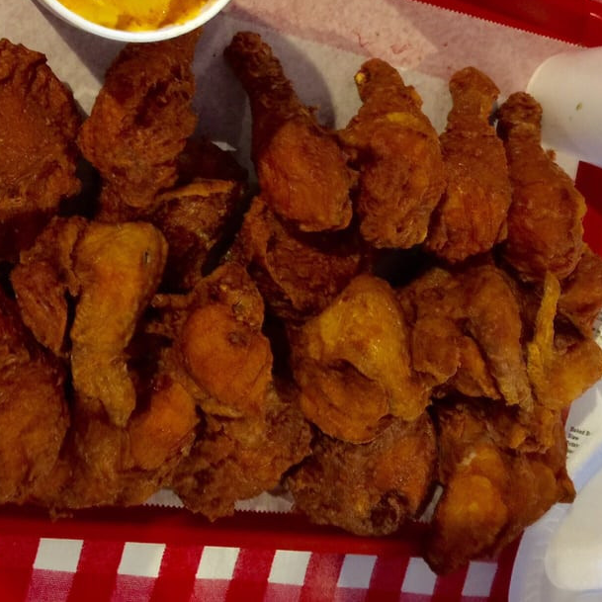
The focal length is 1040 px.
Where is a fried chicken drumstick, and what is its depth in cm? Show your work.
Position in the image: (290, 143)
Edges: (238, 33), (329, 228)
Apparent span = √((329 - 238)² + (228 - 33)²) = 215 px
Physical span ≈ 10.8 cm
Distance from the camera = focal length · physical span / apparent span = 1040 · 10.8 / 215 = 52.2 cm
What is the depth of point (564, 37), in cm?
65.7
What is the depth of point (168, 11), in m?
0.476
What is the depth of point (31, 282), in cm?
49.8
